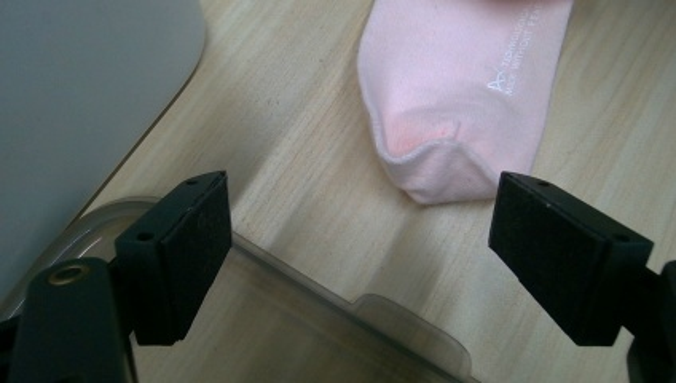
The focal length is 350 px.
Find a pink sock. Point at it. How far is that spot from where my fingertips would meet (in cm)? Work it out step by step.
Where the fingertips would meet: at (368, 197), depth: about 11.2 cm
Pink sock: at (458, 56), depth: about 14.5 cm
Forward = object depth - fingertip depth = 14.5 - 11.2 = 3.3 cm
Right of the fingertips: about 4.1 cm
Down from the fingertips: about -5.9 cm
Total distance = sqrt(forward^2 + right^2 + down^2) = sqrt(3.3^2 + 4.1^2 + (-5.9)^2) = 7.9 cm
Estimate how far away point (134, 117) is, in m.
0.119
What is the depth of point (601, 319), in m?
0.063
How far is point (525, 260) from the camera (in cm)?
7.7
